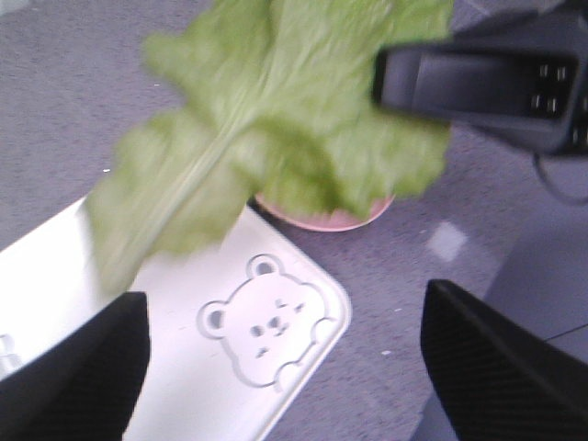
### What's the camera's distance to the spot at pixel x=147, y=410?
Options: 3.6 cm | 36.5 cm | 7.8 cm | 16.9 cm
36.5 cm

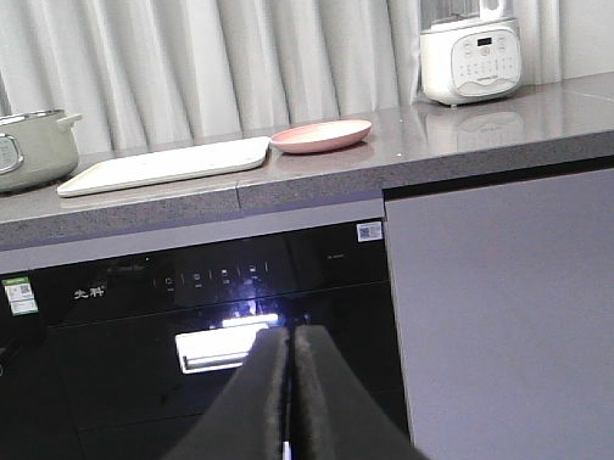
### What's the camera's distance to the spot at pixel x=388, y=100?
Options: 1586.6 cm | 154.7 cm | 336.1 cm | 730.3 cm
154.7 cm

